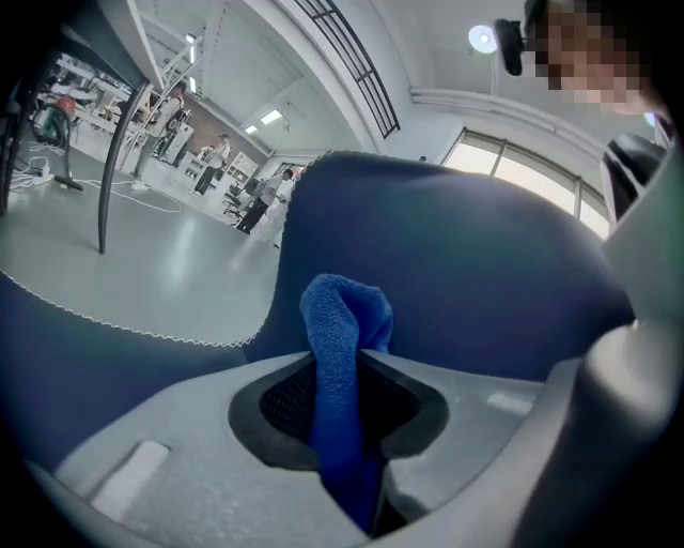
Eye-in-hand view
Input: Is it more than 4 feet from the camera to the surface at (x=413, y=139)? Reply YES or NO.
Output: YES
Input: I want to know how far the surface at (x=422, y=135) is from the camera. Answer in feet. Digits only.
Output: 8.1
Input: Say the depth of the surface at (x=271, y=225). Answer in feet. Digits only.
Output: 10.8
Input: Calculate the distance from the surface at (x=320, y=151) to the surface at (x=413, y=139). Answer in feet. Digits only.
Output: 8.5
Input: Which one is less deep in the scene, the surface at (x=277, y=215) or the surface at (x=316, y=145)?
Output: surface at (x=277, y=215)
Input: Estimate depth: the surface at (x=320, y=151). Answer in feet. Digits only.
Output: 13.1
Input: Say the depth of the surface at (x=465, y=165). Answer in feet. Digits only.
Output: 7.3
